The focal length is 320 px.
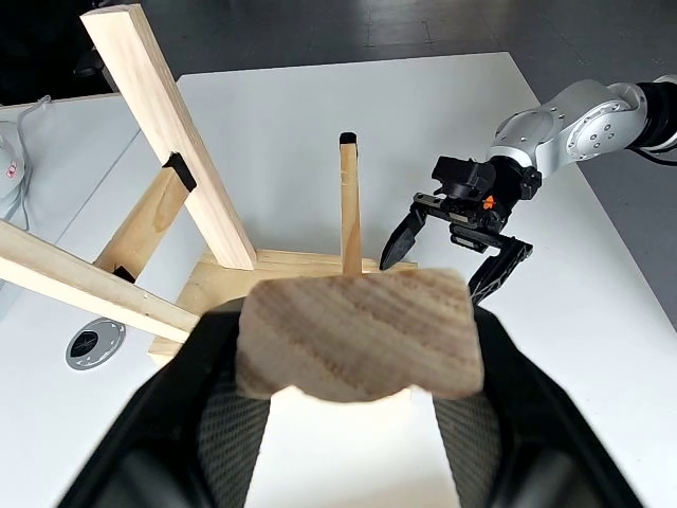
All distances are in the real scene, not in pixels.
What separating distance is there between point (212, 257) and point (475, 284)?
0.27m

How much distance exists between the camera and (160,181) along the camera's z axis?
0.24 meters

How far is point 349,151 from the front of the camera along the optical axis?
7.27 inches

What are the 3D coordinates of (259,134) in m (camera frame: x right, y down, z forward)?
(-0.143, -0.238, 0.531)

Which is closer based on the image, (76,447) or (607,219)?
(76,447)

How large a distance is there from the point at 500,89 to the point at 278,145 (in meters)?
0.39

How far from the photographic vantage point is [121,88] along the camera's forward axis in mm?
215

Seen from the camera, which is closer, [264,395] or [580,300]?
[264,395]

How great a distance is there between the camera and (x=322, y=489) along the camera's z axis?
0.789 ft

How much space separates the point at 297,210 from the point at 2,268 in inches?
12.16

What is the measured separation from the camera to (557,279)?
0.33m

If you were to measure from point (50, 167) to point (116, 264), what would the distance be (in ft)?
1.67

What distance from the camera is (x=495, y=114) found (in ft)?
1.66

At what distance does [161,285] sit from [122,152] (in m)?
0.32

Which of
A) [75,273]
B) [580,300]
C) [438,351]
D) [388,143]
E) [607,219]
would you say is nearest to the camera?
[438,351]

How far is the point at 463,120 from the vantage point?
50.7 cm

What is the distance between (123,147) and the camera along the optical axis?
0.54m

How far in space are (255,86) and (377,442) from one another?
2.159ft

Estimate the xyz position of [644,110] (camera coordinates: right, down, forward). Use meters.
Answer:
(0.274, -0.154, 0.290)

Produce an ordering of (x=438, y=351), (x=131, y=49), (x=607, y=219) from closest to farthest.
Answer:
(x=438, y=351), (x=131, y=49), (x=607, y=219)

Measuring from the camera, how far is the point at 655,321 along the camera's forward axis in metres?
0.30

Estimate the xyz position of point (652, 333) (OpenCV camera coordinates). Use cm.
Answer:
(27.9, 5.1, 29.0)

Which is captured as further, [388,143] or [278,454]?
[388,143]
